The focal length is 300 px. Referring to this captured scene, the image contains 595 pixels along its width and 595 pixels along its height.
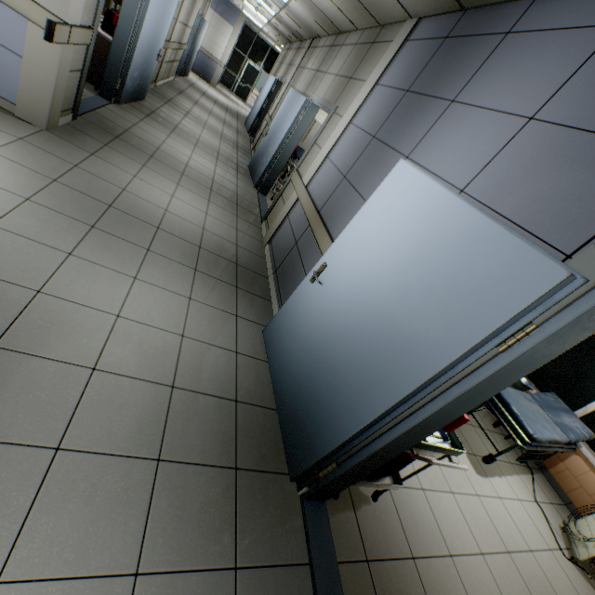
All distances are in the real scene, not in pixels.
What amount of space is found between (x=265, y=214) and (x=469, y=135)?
12.5ft

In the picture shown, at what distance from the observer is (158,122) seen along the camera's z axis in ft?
20.1

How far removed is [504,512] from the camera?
3.42 metres

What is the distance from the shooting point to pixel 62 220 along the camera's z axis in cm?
264

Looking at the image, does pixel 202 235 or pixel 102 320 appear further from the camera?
pixel 202 235

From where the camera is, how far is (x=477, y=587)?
2438 mm

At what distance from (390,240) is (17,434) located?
2351 millimetres

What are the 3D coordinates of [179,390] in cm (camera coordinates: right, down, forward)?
(-84, 66, 214)

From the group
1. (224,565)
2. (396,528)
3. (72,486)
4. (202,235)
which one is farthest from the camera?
(202,235)

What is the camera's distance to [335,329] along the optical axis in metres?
2.21

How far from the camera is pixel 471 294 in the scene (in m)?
1.48

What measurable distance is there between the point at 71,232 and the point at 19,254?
51 centimetres

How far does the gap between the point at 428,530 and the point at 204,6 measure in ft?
48.5

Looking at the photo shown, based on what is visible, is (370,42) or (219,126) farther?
(219,126)

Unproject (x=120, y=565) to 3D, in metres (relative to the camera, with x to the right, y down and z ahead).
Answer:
(-0.80, 1.22, 1.35)

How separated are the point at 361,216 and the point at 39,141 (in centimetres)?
361

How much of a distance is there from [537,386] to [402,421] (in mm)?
5466

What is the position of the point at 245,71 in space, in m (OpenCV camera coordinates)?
(-3.01, -13.19, 17.33)

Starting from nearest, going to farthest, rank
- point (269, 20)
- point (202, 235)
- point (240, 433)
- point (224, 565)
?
1. point (224, 565)
2. point (240, 433)
3. point (202, 235)
4. point (269, 20)

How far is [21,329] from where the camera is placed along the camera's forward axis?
181 centimetres

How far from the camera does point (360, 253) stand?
2254 millimetres

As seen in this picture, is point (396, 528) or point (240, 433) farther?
point (396, 528)

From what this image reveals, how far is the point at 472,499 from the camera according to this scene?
10.6 ft
